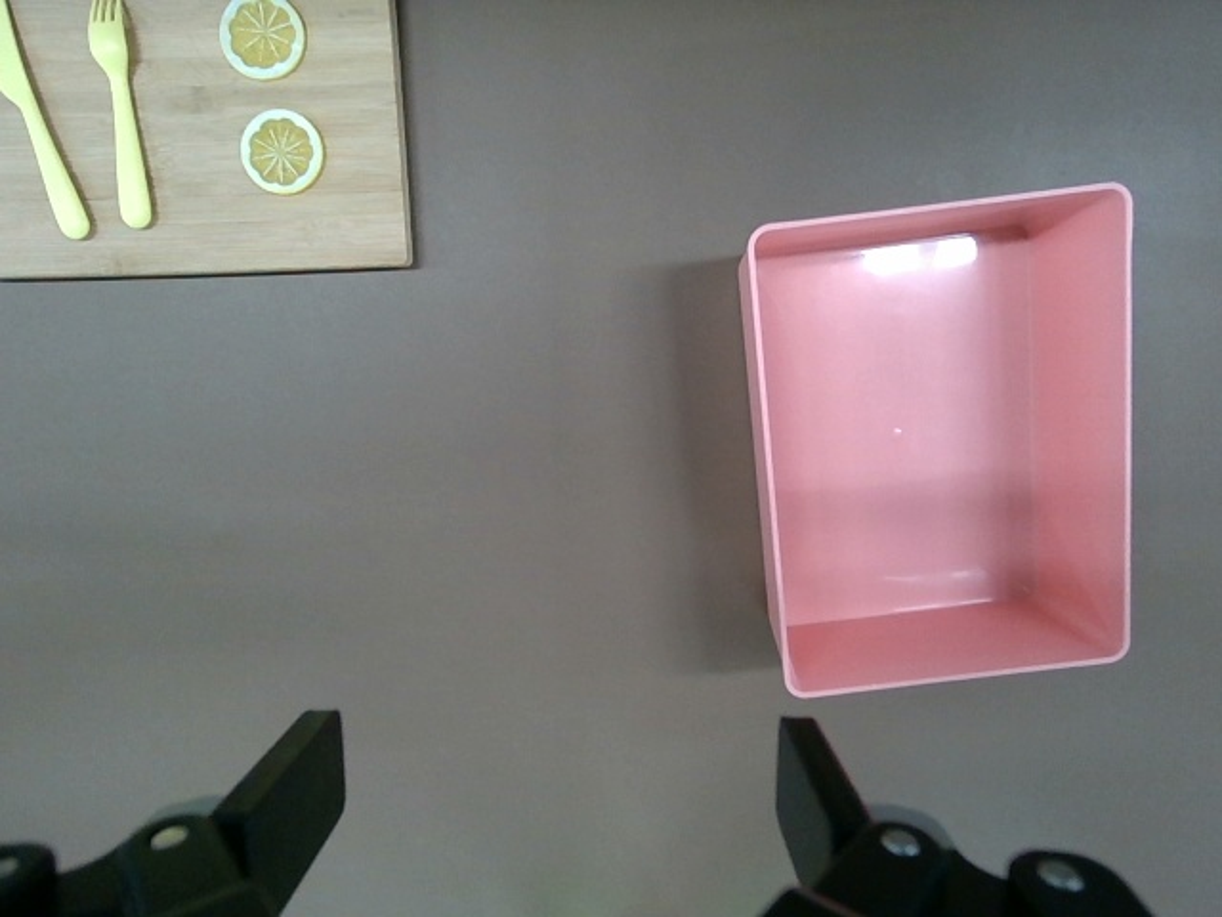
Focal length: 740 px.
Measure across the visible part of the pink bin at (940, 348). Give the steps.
Real size: about 24.6 cm
Edges: (757, 458), (1128, 425)
Size in the image = sqrt((1128 - 757)^2 + (458 - 425)^2) = 372 px
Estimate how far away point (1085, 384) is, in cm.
51.7
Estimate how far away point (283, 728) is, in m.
0.625
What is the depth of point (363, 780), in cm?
63.2
